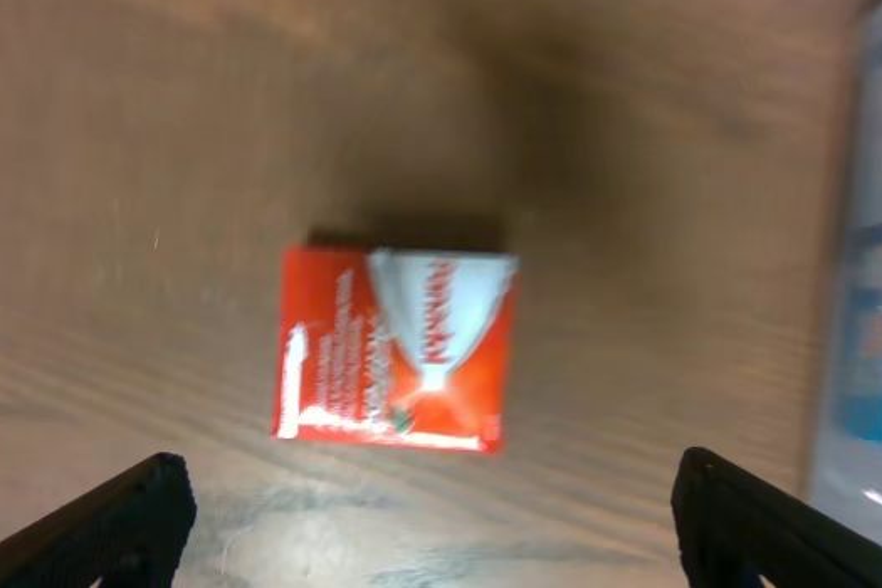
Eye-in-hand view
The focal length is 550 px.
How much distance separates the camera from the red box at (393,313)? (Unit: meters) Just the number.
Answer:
0.196
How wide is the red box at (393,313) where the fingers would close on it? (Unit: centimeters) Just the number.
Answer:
8.3
